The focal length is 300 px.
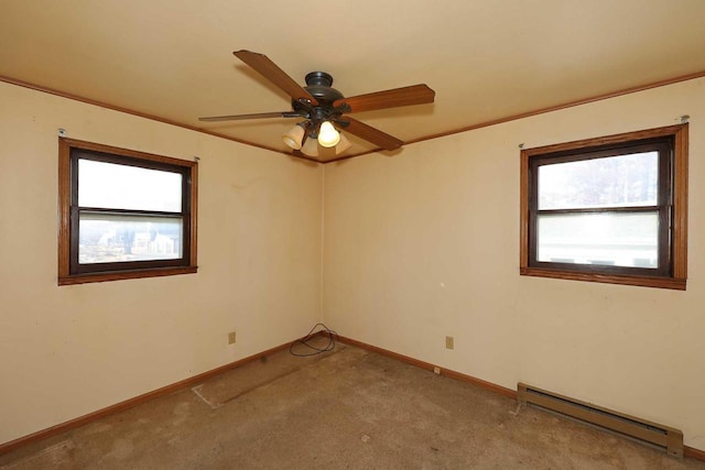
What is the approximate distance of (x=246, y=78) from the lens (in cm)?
194

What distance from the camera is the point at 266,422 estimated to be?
7.39ft

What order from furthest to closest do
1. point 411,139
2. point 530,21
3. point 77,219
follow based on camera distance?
point 411,139 → point 77,219 → point 530,21

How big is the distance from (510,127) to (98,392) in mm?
3958

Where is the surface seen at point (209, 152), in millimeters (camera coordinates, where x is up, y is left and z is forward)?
(809, 1396, 2930)

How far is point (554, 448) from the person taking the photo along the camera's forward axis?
1.98 meters

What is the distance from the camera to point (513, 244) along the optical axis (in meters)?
2.58

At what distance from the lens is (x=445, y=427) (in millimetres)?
2203

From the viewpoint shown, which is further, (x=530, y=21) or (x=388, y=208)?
(x=388, y=208)

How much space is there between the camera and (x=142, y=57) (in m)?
1.74

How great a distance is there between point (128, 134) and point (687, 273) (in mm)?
4141

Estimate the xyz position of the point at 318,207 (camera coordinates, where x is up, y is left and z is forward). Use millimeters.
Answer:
(374, 456, 4062)

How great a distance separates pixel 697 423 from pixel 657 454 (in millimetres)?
319

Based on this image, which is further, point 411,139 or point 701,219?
point 411,139

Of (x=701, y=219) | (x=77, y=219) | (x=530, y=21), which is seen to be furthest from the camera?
(x=77, y=219)

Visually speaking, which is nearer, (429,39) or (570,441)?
(429,39)

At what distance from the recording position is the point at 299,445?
6.64 ft

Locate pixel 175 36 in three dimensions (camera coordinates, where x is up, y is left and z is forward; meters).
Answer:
(1.03, 0.92, 1.56)

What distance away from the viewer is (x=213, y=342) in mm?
2971

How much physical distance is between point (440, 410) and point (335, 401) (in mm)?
861

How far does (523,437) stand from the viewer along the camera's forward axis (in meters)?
2.09

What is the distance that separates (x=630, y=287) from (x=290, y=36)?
2729 millimetres

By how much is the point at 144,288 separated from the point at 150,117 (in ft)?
4.78
